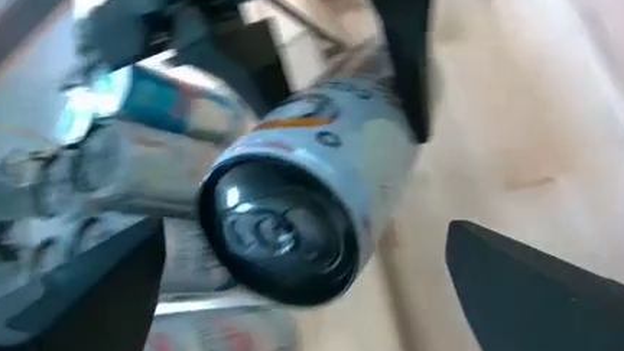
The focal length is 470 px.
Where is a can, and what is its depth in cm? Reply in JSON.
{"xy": [304, 184], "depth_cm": 13.4}
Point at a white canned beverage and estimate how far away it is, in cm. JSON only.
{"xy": [142, 165], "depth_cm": 33.2}
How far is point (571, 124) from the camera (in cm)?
32.0
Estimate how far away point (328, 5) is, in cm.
47.4
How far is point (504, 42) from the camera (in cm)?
35.8
